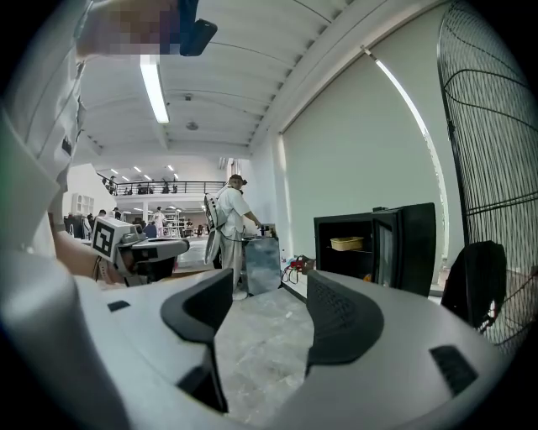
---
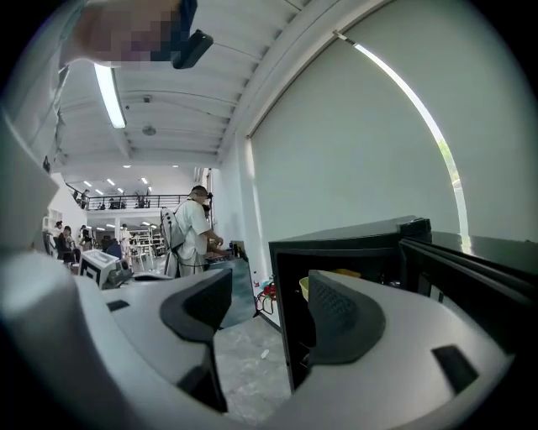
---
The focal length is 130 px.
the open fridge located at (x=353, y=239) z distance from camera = 0.2 meters
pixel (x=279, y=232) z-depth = 1.3 meters
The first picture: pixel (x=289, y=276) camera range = 1.6 meters
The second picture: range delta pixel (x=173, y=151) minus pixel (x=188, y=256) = 0.9 meters
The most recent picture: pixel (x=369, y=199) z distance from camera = 0.6 meters
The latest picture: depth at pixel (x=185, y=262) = 1.2 meters
